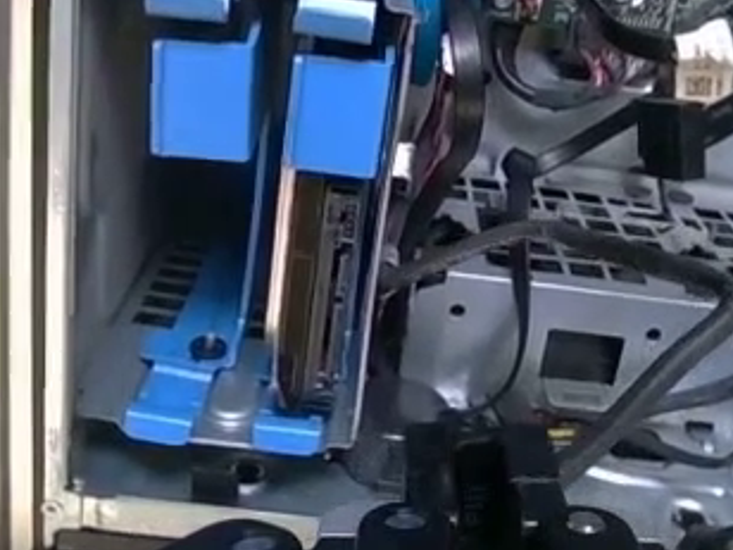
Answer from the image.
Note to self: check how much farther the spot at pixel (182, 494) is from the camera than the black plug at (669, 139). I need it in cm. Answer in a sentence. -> Relative to the camera, the spot at pixel (182, 494) is deeper than the black plug at (669, 139) by 7.3 cm.
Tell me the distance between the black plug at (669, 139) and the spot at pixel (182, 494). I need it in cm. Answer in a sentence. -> A string stretched from the black plug at (669, 139) to the spot at pixel (182, 494) would measure 14.4 cm.
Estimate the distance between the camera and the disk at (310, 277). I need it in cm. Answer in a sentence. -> The disk at (310, 277) has a depth from the camera of 22.4 cm.
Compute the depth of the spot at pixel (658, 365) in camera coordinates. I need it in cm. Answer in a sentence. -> Judging by eye, the spot at pixel (658, 365) is 28.6 cm from the camera.
